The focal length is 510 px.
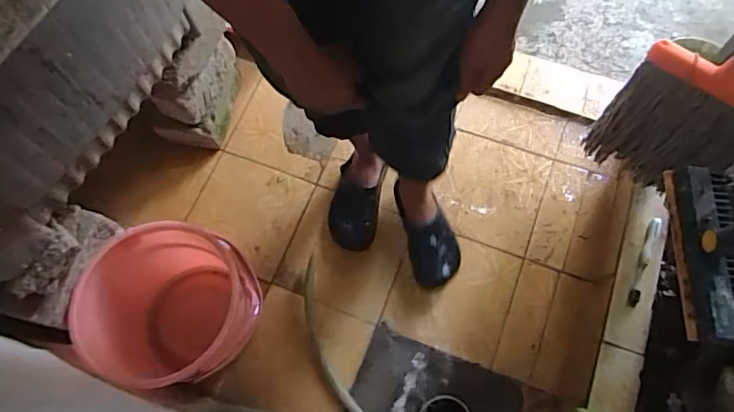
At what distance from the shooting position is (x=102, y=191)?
3.560ft

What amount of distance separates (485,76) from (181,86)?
0.652 m

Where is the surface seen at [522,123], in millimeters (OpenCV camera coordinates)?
(372, -197, 1197)

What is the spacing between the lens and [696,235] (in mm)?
611

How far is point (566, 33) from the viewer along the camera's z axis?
138.3 centimetres

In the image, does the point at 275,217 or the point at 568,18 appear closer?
the point at 275,217

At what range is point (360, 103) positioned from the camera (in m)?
0.666

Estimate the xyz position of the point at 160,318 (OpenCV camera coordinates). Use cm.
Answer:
(-42.0, 22.7, 105.9)

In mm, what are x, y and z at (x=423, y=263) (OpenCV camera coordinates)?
(115, 116, 1032)

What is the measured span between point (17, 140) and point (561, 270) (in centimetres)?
98.8

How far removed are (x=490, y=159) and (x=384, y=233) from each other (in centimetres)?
30.5

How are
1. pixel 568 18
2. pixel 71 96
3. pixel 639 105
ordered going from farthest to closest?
pixel 568 18 > pixel 639 105 > pixel 71 96

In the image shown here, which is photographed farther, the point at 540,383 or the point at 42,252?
the point at 540,383

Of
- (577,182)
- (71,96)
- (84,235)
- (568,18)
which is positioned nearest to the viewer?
(71,96)

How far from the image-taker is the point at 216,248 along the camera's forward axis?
0.947 metres

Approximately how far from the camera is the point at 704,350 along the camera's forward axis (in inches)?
34.69

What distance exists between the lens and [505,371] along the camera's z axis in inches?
40.32

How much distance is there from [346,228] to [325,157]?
18.2 cm

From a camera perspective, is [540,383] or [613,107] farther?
[540,383]

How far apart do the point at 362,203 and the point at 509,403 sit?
1.671 ft

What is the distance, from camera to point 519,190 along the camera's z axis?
1147 millimetres

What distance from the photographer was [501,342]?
104.8cm

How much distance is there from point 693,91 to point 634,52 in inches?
27.21
